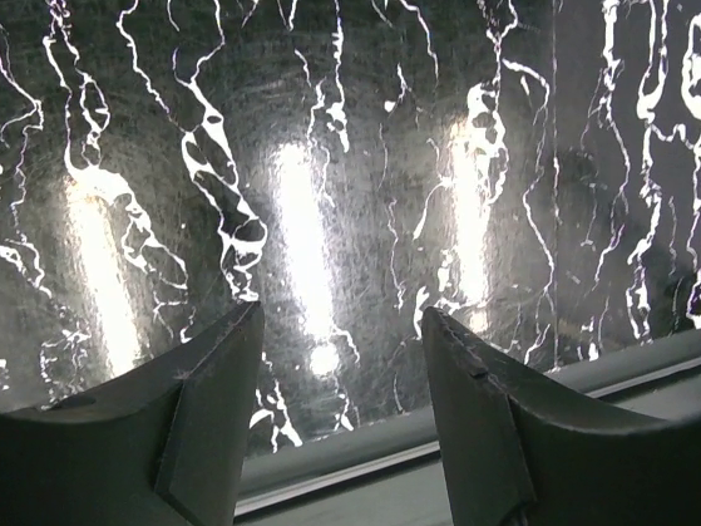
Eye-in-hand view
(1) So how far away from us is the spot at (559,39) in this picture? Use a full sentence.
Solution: The spot at (559,39) sits 11.8 inches from the camera.
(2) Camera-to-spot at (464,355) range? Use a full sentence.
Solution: The distance between the lens and the spot at (464,355) is 4.0 inches.
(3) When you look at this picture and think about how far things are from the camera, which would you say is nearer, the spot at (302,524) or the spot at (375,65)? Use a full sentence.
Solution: In this photo, of the spot at (302,524) and the spot at (375,65), the one closer to the camera is the spot at (375,65).
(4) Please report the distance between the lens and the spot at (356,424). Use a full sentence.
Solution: The camera is separated from the spot at (356,424) by 12.4 inches.
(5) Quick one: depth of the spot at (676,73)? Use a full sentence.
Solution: The spot at (676,73) sits 13.0 inches from the camera.
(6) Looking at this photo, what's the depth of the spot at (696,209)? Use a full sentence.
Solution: The distance between the lens and the spot at (696,209) is 14.3 inches.
